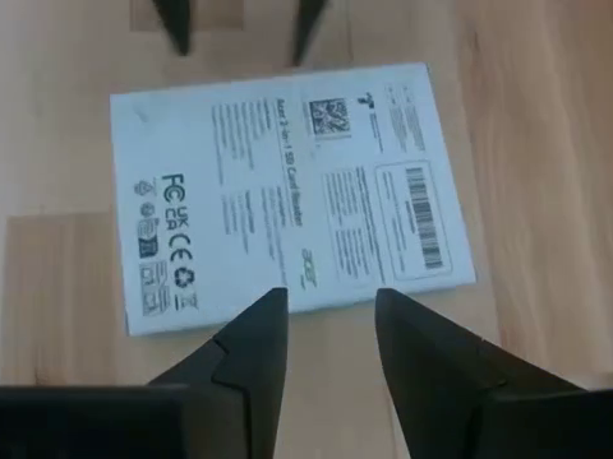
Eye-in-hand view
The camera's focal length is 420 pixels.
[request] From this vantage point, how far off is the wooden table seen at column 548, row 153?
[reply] That's 6.8 in.
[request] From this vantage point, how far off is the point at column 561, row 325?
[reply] That's 6.3 in.
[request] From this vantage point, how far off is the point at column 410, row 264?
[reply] That's 5.6 in.
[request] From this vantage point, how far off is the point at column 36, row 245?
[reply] That's 5.8 in.
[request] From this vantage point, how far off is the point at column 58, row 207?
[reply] That's 5.9 in.
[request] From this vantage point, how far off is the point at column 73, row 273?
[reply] That's 5.7 in.
